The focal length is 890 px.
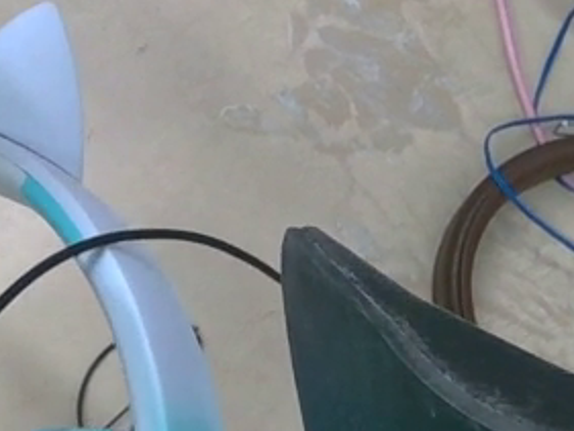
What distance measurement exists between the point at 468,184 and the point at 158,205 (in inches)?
5.80

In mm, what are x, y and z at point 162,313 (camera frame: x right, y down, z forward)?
(-25, 19, 172)

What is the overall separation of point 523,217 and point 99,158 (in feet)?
0.66

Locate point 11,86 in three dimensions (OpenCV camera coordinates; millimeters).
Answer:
(-65, -30, 199)

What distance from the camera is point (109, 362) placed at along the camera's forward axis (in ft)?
1.33

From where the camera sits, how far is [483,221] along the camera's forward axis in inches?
16.32

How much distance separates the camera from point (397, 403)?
9.6 cm

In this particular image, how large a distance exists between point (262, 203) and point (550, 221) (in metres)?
0.13

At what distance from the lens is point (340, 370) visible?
0.12 metres

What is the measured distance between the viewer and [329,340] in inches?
4.82

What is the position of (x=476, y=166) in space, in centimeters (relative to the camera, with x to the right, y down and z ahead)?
(8.7, -2.4, 44.7)

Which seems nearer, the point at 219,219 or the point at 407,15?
the point at 219,219

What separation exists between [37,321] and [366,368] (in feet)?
1.07

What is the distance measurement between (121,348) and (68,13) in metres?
0.32

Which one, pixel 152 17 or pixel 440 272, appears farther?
pixel 152 17

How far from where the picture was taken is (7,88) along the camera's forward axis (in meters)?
0.20

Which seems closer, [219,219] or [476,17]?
[219,219]

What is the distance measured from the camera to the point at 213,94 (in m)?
0.44

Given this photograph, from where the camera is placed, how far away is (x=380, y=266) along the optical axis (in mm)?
431

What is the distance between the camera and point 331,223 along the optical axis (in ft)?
1.42

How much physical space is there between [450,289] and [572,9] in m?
0.17
